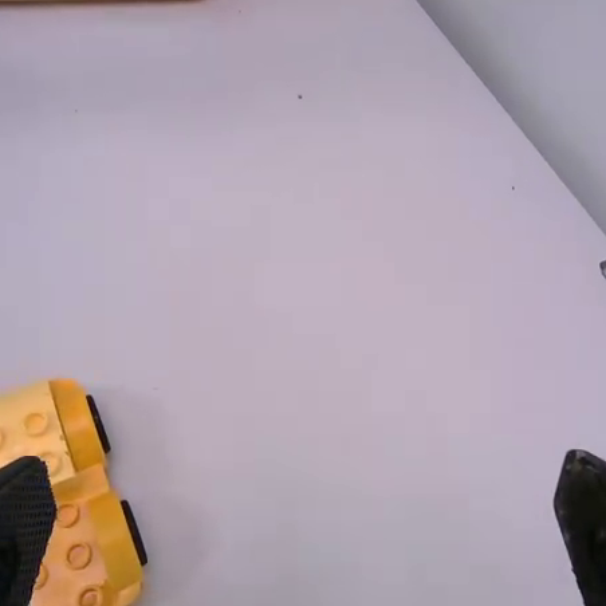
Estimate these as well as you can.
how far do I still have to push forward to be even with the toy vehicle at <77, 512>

0.071 meters

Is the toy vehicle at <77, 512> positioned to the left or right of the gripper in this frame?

left

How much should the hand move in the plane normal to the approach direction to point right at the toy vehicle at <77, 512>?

0.085 meters left and 0.090 meters down

